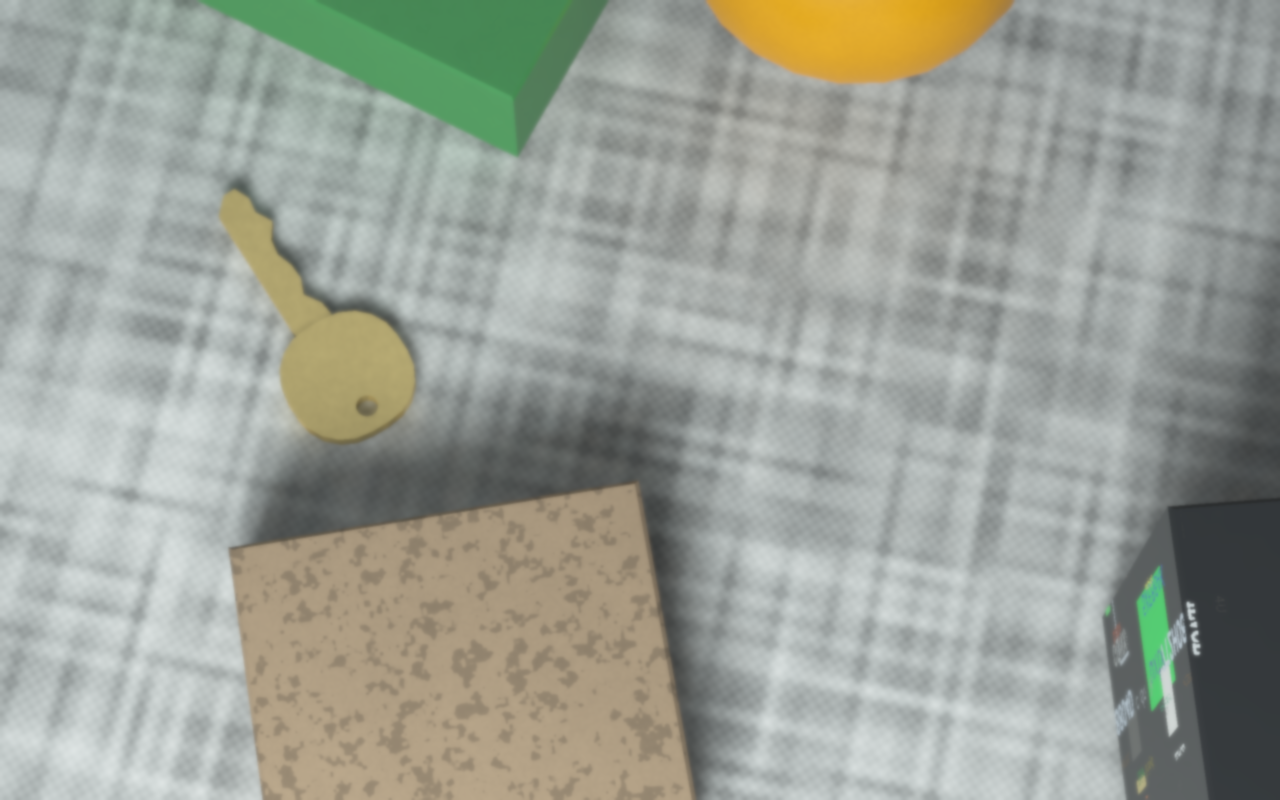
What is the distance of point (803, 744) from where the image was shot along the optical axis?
1.790 feet

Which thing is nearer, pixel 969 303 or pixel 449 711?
pixel 449 711

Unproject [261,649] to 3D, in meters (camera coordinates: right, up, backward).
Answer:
(-0.064, -0.042, -0.528)

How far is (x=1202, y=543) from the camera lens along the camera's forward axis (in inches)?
19.04

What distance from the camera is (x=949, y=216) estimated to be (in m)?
0.577

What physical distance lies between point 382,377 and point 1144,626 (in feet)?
0.475

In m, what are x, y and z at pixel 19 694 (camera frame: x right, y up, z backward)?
(-0.109, -0.052, -0.547)

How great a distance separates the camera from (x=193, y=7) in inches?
23.21

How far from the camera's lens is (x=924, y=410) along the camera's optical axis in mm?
565

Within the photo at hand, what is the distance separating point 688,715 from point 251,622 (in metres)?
0.078

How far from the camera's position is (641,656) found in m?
0.528

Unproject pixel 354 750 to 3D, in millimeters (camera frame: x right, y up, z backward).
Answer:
(-48, -59, -523)

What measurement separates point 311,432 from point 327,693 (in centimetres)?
5.7

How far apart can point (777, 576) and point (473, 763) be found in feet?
0.225

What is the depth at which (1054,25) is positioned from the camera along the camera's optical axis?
1.934ft

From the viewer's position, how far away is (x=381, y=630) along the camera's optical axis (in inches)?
20.84

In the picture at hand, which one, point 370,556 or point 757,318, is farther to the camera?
point 757,318

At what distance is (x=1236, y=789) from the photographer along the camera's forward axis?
471 mm

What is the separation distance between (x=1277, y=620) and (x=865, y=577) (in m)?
0.095

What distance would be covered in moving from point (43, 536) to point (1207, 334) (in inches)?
8.41
